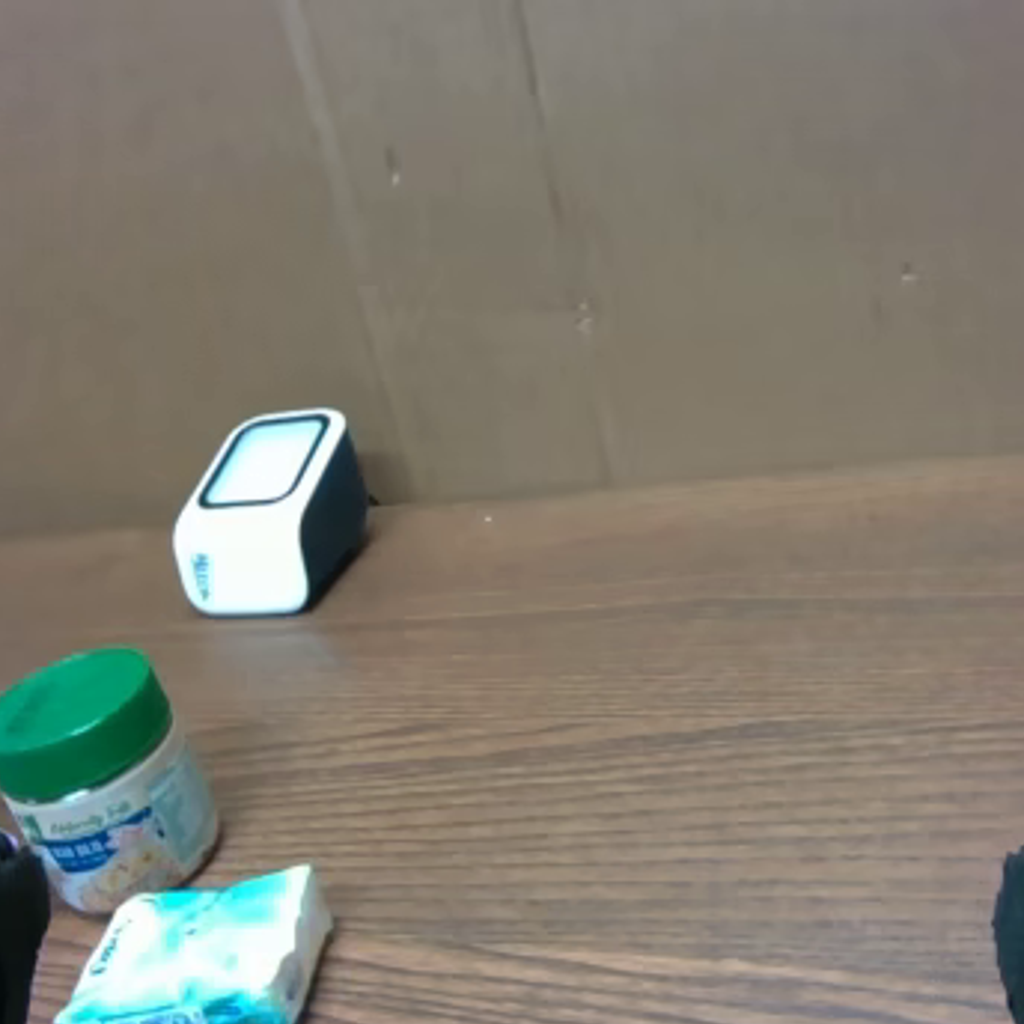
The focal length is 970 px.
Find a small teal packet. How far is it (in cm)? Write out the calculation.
Position in the image: (200, 968)
Opposite edges: (75, 988), (321, 943)
Size in the image = sqrt((321 - 75)**2 + (988 - 943)**2) = 250 px
Actual size ~ 7.8 cm
Distance = focal length * actual size / size in the image = 970 * 7.8 / 250 = 30.3 cm
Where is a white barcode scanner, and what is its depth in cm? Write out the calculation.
Position in the image: (266, 540)
Opposite edges: (177, 528), (368, 501)
Size in the image = sqrt((368 - 177)**2 + (528 - 501)**2) = 193 px
Actual size ~ 12.0 cm
Distance = focal length * actual size / size in the image = 970 * 12.0 / 193 = 60.3 cm
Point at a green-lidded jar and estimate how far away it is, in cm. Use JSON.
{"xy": [81, 742], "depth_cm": 34.2}
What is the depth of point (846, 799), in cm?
35.1
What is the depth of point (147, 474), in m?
0.768
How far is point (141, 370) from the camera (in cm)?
72.5
